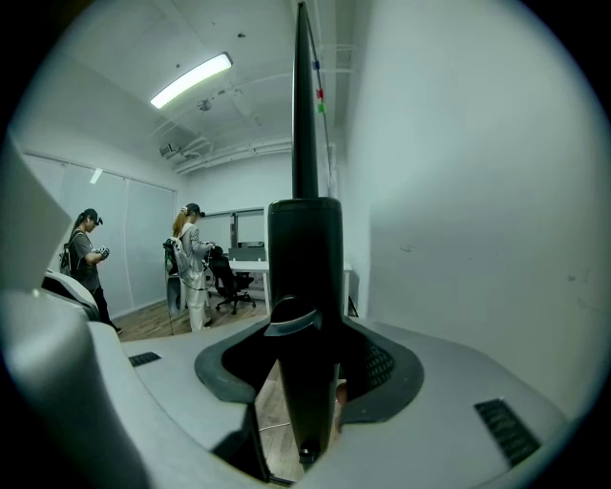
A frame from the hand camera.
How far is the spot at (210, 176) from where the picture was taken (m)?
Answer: 2.738
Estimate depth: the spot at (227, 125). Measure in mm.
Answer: 2273
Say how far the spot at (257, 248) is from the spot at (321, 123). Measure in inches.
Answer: 105.4
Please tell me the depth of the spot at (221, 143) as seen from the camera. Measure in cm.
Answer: 267.2
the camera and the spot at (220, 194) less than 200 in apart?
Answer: Yes
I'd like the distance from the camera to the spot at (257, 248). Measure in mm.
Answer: 2542
